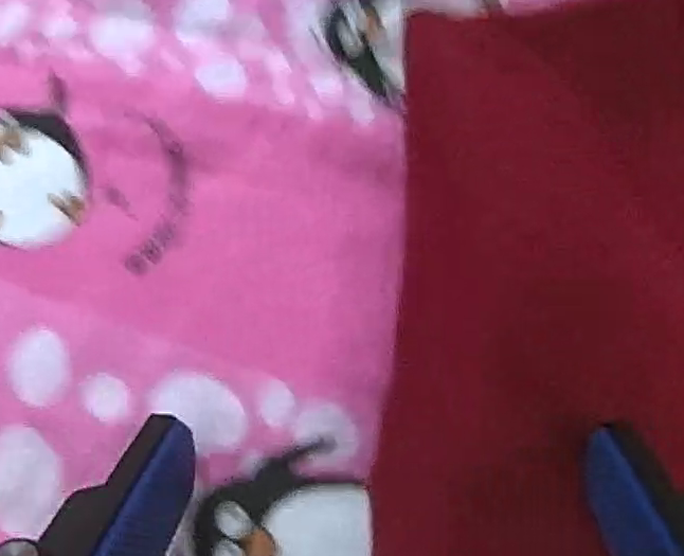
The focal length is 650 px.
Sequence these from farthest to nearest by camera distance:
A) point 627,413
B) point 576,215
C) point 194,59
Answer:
point 194,59, point 576,215, point 627,413

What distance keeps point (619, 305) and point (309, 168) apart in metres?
0.08

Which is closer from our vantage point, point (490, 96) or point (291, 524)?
point (291, 524)

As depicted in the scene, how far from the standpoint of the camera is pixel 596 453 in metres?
0.11

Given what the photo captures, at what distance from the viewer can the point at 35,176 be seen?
0.478ft

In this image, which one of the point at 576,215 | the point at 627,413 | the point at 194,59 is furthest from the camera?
the point at 194,59

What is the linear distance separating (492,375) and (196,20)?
13.1cm

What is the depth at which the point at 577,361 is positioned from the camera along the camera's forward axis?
0.12 m

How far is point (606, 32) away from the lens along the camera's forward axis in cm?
15.9

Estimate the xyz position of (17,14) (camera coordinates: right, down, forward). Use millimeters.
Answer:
(-103, -81, 174)

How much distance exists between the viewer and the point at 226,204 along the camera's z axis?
15.4 centimetres

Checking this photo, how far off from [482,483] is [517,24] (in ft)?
0.39

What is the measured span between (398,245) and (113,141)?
77mm

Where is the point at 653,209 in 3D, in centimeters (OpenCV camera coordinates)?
(7.9, -1.7, 15.1)

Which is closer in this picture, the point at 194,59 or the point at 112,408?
the point at 112,408

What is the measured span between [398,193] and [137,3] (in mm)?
99

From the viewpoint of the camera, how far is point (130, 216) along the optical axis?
14.7 cm

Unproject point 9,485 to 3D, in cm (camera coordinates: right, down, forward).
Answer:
(-6.8, 4.2, 11.5)

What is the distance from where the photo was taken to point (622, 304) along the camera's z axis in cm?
13.3

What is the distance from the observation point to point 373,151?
168mm

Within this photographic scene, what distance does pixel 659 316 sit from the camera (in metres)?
0.13

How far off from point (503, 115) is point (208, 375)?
8.9 centimetres
